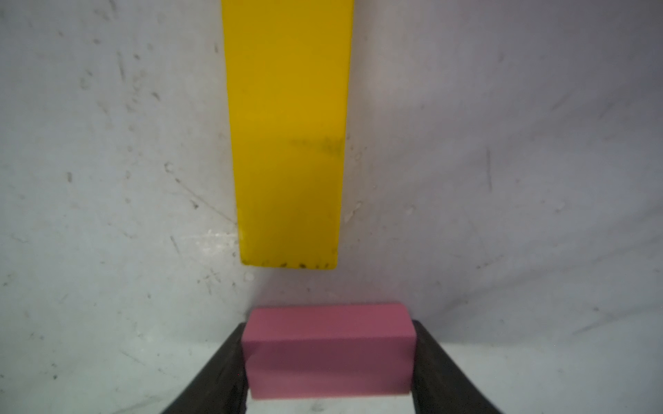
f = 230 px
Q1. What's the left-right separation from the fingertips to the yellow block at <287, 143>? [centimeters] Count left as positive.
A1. +1.1

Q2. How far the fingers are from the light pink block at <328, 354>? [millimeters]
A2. 14

